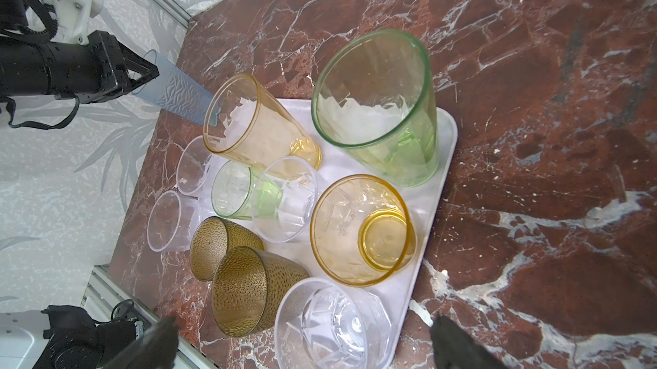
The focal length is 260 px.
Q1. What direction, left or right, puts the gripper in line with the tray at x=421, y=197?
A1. right

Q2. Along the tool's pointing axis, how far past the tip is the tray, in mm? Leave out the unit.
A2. 170

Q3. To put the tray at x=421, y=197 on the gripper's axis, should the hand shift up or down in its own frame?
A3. down

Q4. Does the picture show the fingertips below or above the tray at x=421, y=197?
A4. below

